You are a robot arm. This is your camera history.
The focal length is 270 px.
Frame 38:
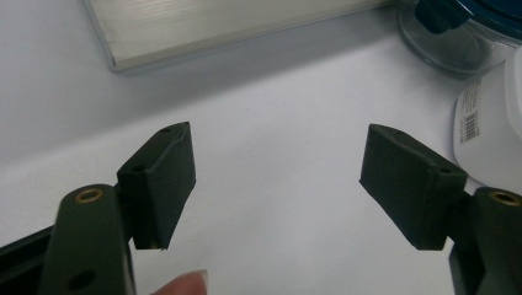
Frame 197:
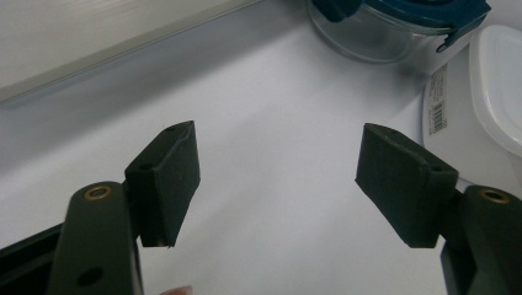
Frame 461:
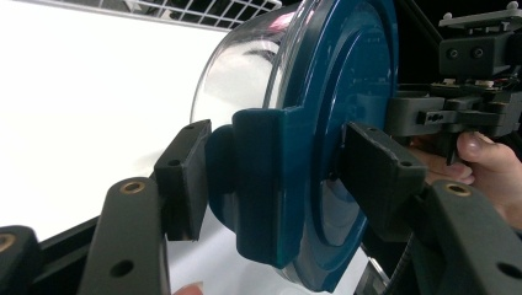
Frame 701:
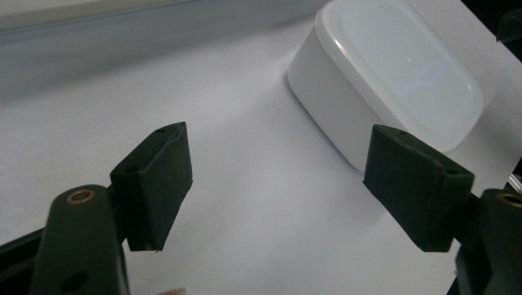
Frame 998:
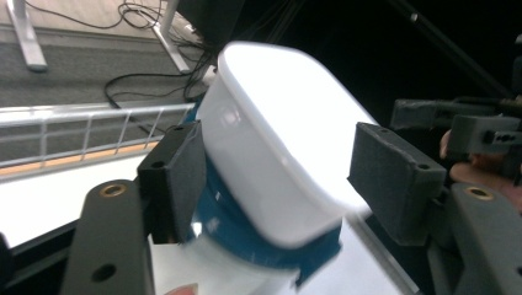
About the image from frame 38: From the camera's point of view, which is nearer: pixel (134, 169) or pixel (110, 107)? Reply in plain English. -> The nearer one is pixel (134, 169).
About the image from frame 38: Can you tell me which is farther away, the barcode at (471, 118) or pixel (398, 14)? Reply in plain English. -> The more distant is pixel (398, 14).
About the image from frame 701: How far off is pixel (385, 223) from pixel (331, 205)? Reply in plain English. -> That's roughly 4.9 centimeters.
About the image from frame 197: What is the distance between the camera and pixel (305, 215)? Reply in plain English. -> Roughly 18.2 centimeters from the viewpoint.
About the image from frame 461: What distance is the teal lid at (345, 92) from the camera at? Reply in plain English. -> The camera is 11.3 centimeters from the teal lid at (345, 92).
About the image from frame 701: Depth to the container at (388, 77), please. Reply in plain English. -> The camera is 16.8 centimeters from the container at (388, 77).
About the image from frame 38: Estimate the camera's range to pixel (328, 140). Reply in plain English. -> About 21.6 centimeters from the camera.
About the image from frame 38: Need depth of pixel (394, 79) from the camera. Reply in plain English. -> It's about 26.5 centimeters away.
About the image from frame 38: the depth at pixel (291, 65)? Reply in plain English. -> I'd estimate 24.4 centimeters.
